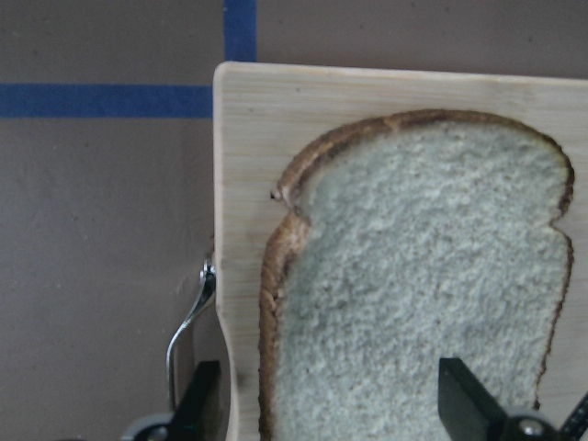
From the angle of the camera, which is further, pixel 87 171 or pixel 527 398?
pixel 527 398

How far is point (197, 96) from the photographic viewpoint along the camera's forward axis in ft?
0.44

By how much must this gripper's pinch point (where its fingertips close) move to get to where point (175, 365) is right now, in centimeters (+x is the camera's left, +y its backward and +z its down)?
(5.8, -0.2, -0.4)

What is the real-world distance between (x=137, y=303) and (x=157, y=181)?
4.6 cm

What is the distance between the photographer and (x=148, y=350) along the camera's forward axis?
0.16 m

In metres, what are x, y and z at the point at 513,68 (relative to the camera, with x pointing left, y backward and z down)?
(-0.075, -0.148, -0.052)

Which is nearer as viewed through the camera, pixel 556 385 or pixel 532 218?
pixel 532 218

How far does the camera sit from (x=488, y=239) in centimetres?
13.9

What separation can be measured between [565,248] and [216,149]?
0.12 m

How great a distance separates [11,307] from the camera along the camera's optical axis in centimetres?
14.5

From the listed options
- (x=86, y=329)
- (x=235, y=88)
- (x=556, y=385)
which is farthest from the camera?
(x=556, y=385)

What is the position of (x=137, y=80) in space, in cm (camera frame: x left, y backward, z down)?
(4.9, -12.9, -4.2)

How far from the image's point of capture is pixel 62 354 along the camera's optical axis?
0.502 feet

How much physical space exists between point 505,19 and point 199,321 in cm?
15.0

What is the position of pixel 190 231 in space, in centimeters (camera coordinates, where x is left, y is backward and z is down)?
(3.8, -14.7, 0.5)

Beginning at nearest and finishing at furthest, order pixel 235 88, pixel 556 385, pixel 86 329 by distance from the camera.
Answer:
pixel 235 88, pixel 86 329, pixel 556 385

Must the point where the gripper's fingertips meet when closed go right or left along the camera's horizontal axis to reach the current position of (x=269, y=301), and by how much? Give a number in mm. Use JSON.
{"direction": "left", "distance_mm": 20}

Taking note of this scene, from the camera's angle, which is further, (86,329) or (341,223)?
(86,329)

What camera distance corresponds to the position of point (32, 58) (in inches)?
4.83

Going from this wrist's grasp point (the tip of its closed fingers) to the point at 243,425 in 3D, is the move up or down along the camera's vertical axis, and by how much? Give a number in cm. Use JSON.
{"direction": "down", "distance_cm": 1.8}

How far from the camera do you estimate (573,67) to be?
5.97 inches

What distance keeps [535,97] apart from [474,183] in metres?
0.04

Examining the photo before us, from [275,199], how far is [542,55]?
0.11m

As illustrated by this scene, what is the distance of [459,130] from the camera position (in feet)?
0.42

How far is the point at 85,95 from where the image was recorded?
0.13 metres

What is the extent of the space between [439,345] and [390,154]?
0.07 m

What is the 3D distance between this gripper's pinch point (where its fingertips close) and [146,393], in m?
0.07
